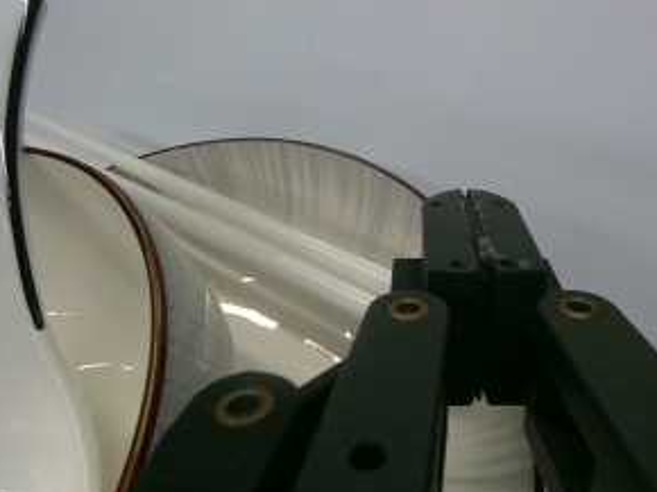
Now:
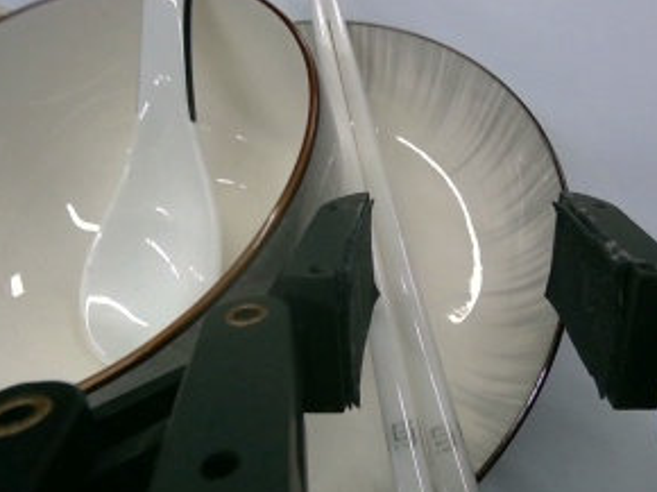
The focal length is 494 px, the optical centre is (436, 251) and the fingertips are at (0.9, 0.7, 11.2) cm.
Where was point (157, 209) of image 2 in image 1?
[6, 424]
